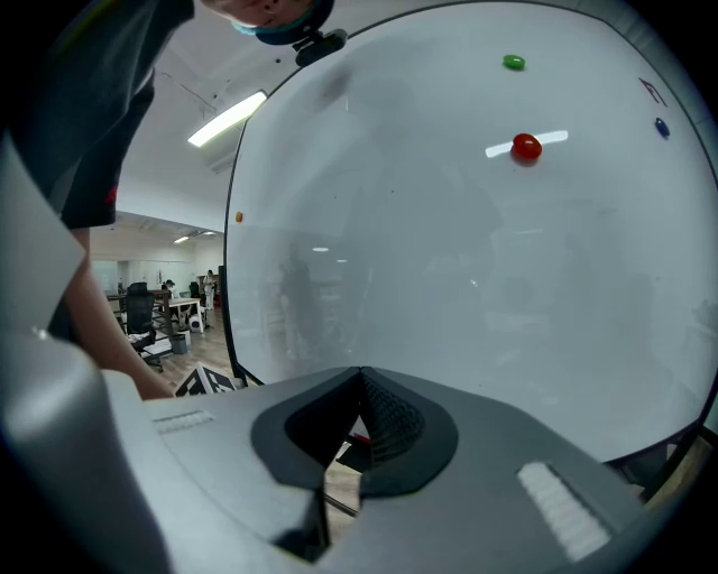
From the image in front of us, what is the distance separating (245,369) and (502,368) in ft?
2.008

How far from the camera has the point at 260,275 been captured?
12.95 inches

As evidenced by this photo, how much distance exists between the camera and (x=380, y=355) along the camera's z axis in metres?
0.195

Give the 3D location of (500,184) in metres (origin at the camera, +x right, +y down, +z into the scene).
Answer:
(0.133, -0.094, 0.120)

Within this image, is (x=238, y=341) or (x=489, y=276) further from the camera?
(x=238, y=341)

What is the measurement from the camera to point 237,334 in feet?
1.429

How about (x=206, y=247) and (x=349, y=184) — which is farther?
(x=206, y=247)

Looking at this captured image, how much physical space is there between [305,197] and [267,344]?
30.9cm

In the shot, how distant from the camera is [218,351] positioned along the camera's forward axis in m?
2.256

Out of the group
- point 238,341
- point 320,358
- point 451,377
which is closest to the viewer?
point 451,377

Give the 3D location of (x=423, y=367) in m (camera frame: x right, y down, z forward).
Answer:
(0.069, 0.092, 0.169)

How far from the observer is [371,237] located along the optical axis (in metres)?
0.194

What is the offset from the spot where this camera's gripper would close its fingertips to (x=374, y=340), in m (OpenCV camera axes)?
(0.023, 0.016, 0.092)

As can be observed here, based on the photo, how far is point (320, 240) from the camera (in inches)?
9.26

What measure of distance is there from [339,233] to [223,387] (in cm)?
25.5

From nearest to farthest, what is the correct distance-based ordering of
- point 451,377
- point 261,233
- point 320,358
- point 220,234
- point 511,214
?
point 511,214
point 451,377
point 320,358
point 261,233
point 220,234

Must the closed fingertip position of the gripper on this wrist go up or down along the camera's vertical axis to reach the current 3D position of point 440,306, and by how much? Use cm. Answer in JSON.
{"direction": "up", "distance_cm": 3.0}

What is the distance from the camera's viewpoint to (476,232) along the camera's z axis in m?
0.137

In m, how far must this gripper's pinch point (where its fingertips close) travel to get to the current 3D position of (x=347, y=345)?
0.119

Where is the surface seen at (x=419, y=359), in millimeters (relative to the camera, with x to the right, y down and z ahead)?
(64, 83, 172)

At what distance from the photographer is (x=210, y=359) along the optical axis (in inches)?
79.03

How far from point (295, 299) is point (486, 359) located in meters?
0.271

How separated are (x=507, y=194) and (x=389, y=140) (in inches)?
5.85

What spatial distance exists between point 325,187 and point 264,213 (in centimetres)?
17.9

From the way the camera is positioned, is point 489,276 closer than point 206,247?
Yes

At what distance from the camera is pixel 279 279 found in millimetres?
292

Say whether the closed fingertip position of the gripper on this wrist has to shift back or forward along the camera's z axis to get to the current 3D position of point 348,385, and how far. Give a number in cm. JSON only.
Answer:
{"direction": "back", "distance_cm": 1.9}
